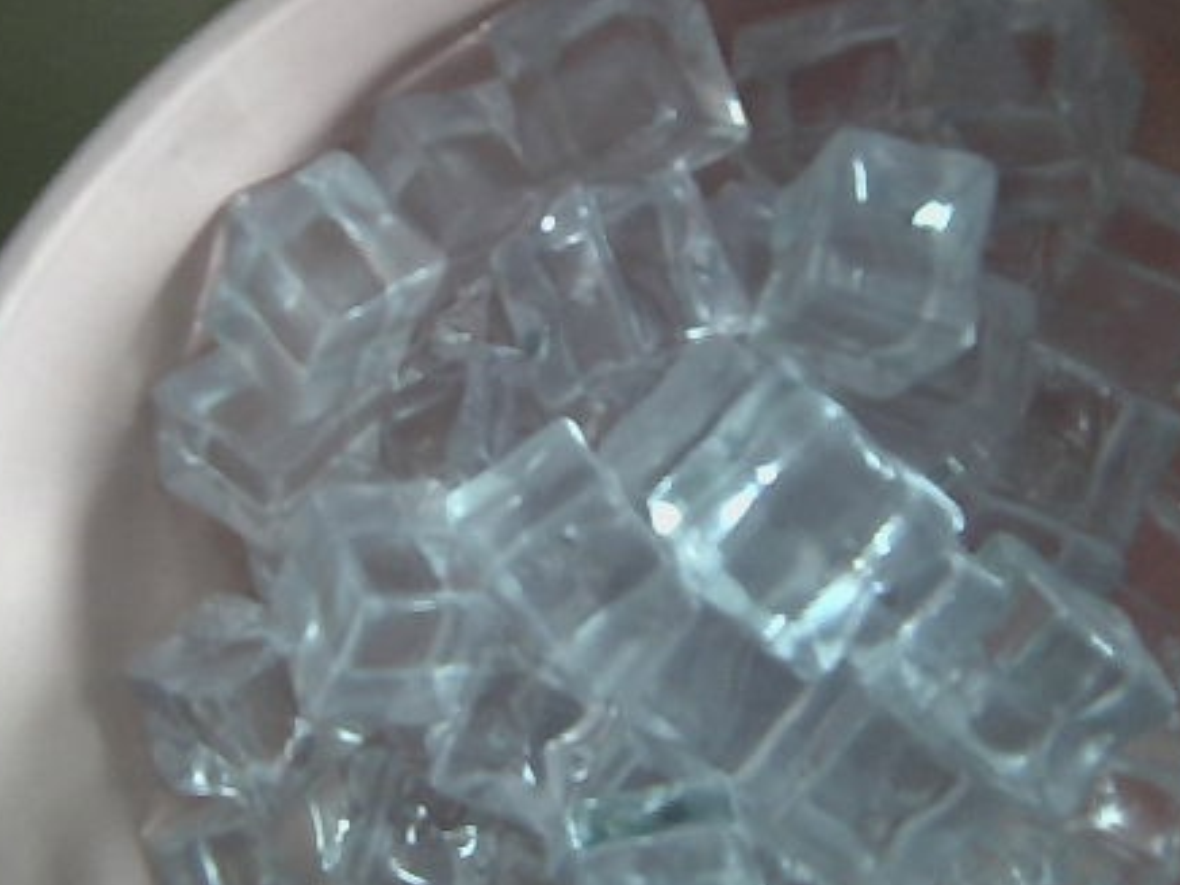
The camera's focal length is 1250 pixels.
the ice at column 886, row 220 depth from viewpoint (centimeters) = 15
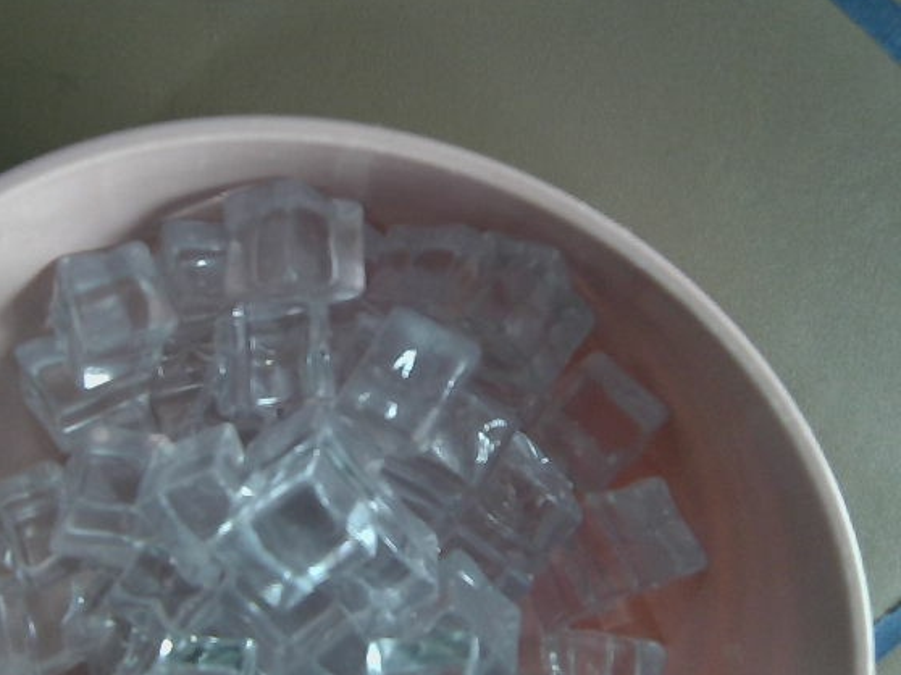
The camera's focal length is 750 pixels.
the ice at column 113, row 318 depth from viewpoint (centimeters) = 16
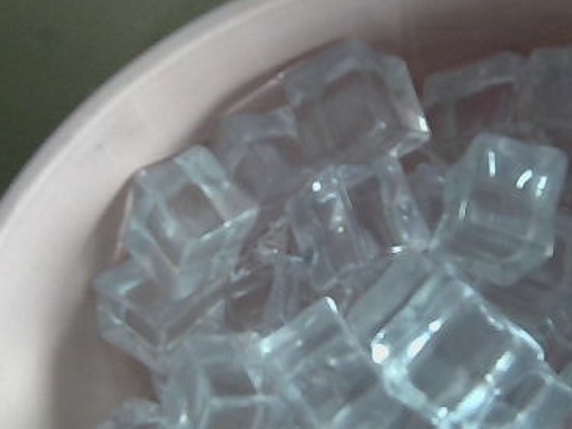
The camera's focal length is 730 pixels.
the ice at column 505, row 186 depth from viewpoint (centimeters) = 16
